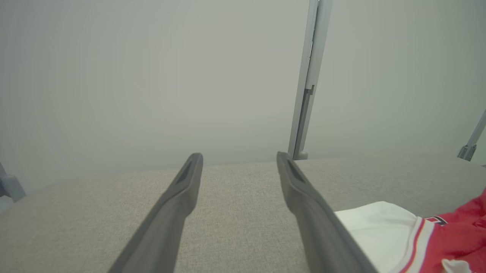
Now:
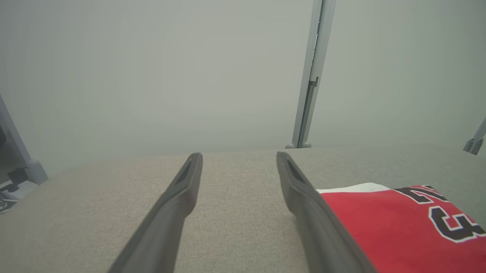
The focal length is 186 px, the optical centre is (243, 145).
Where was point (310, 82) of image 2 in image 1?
[306, 89]
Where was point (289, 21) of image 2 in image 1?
[284, 26]
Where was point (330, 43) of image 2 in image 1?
[326, 49]
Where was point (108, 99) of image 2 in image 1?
[91, 108]
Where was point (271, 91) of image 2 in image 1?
[266, 98]
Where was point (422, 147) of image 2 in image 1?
[424, 156]
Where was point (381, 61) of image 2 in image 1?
[377, 68]
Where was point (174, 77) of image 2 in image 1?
[163, 84]
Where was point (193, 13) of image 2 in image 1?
[182, 17]
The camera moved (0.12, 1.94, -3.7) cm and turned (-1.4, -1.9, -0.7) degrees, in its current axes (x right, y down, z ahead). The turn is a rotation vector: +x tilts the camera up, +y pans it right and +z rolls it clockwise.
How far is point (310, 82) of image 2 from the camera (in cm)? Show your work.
In image 1: (306, 89)
Lens distortion: small
Without the rotation = (306, 89) rotated by (1.4, 1.9, 0.7) degrees = (314, 84)
Disparity in x = 314 - 310 = 4 px, too small to triangulate
Depth by eye ~ 68.4 cm
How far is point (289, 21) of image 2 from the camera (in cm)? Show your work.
In image 1: (284, 26)
Lens distortion: small
Without the rotation = (284, 26) rotated by (1.4, 1.9, 0.7) degrees = (293, 19)
Disparity in x = 293 - 289 = 4 px, too small to triangulate
Depth by eye ~ 57.9 cm
